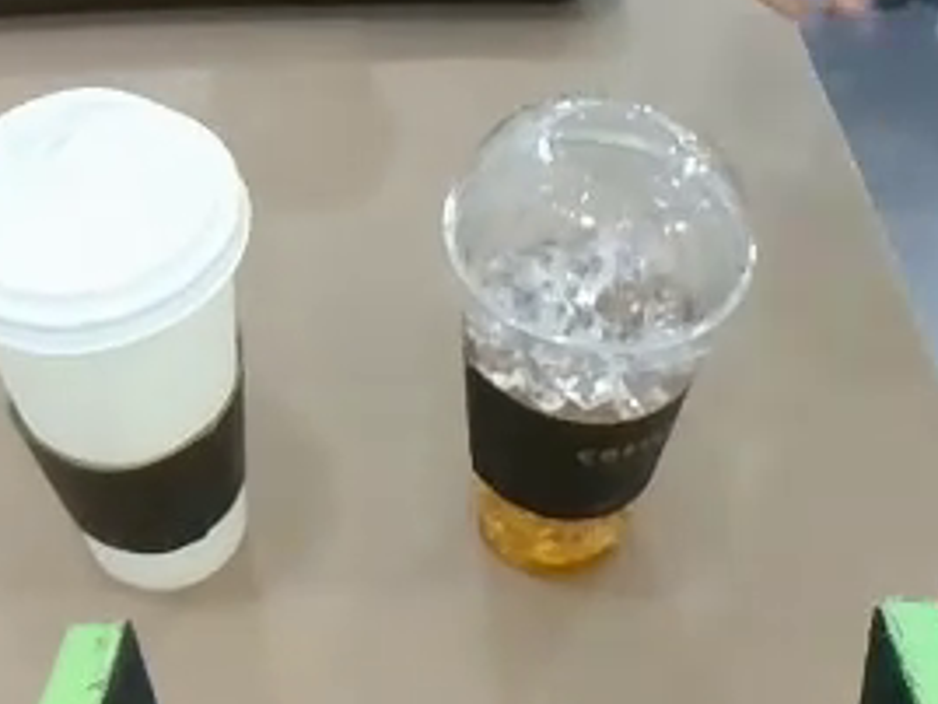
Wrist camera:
Where should a highlight box go to cover the lid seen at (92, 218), right or left?
A: left
B: right
Answer: A
Which way should a virtual pan shift the view, left or right, so that the lid drifts toward the edge?
A: left
B: right
Answer: B
